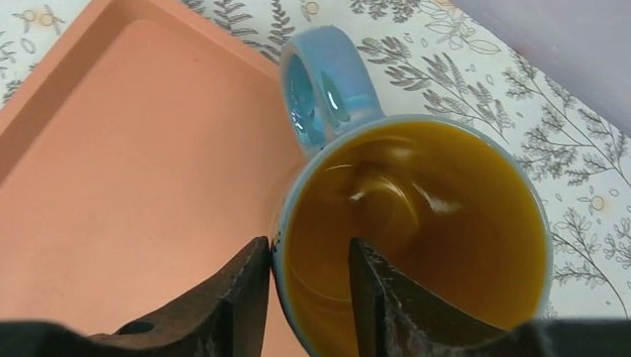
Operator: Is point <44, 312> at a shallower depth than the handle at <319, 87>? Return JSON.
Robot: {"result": false}
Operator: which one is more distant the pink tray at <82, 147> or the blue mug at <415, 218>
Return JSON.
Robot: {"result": "pink tray"}
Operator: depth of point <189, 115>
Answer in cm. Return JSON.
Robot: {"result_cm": 23}
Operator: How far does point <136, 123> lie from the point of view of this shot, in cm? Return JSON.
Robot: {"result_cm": 23}
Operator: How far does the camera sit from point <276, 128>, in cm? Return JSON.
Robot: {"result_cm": 24}
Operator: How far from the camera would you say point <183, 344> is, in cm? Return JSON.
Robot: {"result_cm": 6}
